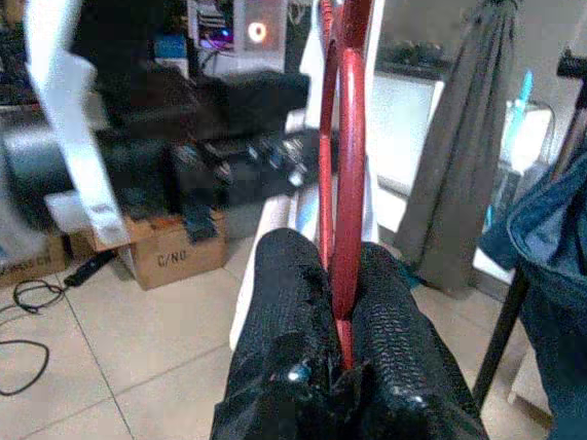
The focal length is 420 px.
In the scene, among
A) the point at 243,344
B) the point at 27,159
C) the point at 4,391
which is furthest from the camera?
the point at 4,391

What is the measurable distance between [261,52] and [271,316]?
1366 millimetres

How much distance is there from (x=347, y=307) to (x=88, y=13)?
4.19 inches

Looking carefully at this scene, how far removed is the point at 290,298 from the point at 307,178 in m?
0.110

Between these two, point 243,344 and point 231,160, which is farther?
point 231,160

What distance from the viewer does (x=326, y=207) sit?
0.118 m

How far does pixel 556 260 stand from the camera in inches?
20.68

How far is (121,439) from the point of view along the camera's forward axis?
3.086ft

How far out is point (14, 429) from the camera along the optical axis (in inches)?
37.68

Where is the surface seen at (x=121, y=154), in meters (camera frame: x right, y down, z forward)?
(-0.062, -0.024, 0.151)

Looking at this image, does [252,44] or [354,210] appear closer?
[354,210]

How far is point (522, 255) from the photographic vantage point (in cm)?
48.6

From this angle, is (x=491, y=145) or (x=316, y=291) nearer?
(x=316, y=291)

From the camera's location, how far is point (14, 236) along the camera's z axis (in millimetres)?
152

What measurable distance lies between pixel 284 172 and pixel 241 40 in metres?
1.228

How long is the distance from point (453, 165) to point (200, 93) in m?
1.215

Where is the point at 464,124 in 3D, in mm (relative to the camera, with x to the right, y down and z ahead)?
(499, -277, 1200)

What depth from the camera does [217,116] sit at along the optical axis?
163 millimetres

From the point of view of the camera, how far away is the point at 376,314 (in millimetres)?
67

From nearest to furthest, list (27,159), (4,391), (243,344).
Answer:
(243,344), (27,159), (4,391)

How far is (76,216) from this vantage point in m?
0.158

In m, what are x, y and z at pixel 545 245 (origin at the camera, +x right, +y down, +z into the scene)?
(0.320, 0.032, 0.521)
